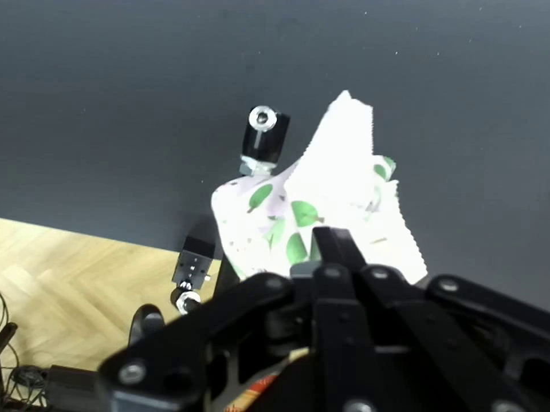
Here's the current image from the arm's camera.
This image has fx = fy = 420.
camera to the spot at (50,360) distance pls 196.4 centimeters.
Tell me the distance from the camera to the spot at (314,44). 47.3 centimeters.
Tell me the distance from the viewpoint to the spot at (298,59). 48.1 centimeters.
The spot at (355,254) or the spot at (116,108): which one is nearer the camera? The spot at (355,254).
What's the camera's distance to the spot at (73,207)? 58.6 centimeters.
What's the depth to the spot at (488,125)? 52.6 centimeters.
